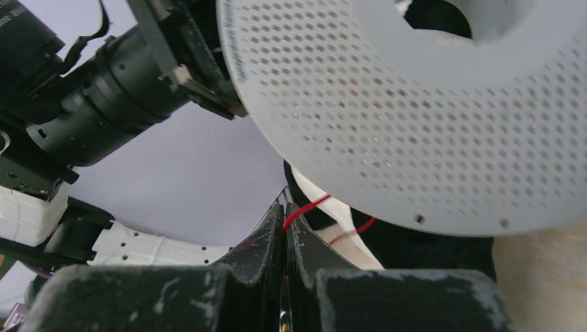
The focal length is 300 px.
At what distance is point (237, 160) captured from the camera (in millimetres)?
711

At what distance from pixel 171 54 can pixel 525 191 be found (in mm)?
173

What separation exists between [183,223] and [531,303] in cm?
70.0

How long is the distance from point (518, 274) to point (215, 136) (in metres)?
0.577

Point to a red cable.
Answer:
[304, 208]

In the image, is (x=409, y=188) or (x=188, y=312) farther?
(x=409, y=188)

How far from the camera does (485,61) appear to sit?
4.43 inches

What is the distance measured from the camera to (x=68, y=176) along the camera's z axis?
23.2 centimetres

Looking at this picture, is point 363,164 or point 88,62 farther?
point 88,62

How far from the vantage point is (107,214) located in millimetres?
451

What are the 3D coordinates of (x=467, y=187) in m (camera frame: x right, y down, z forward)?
(0.066, 0.007, 0.113)

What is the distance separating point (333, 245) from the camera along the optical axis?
517 millimetres

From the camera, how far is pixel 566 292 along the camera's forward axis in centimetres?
24.5

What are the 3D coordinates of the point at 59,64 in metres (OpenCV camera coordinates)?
(-0.148, -0.065, 0.186)

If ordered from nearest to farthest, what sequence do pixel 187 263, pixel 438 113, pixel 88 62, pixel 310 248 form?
pixel 310 248 → pixel 438 113 → pixel 88 62 → pixel 187 263

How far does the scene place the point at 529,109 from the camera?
10.9cm

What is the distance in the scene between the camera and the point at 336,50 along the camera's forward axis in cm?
11.5

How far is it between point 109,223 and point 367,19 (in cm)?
46.9
